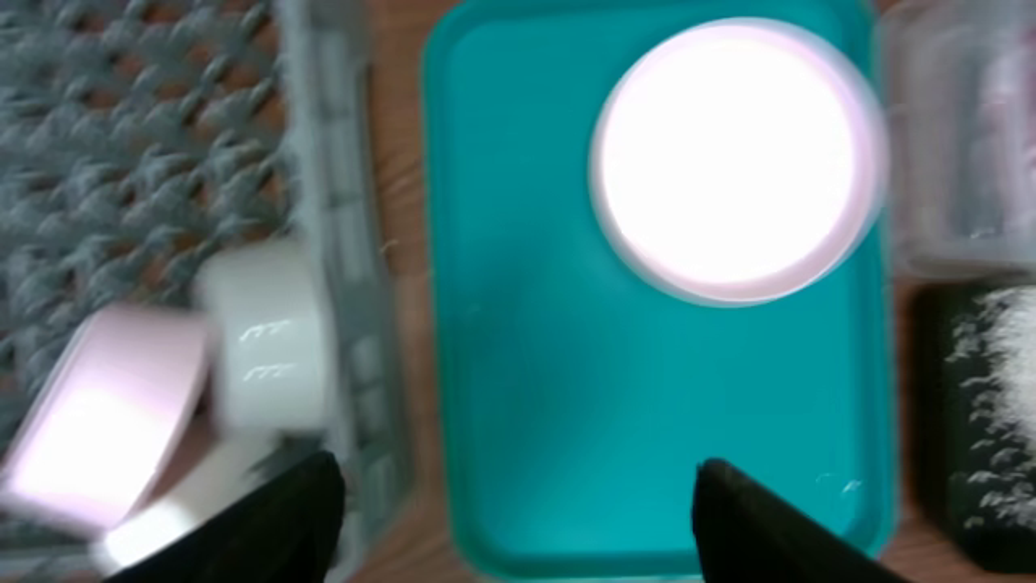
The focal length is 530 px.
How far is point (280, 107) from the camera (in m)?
0.37
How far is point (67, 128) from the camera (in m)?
0.37
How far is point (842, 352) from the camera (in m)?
0.36
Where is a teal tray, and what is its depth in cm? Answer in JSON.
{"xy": [612, 382], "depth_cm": 37.4}
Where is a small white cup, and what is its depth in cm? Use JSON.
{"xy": [261, 292], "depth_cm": 26.1}
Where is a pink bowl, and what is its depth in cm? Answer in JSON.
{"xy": [102, 429], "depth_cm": 22.7}
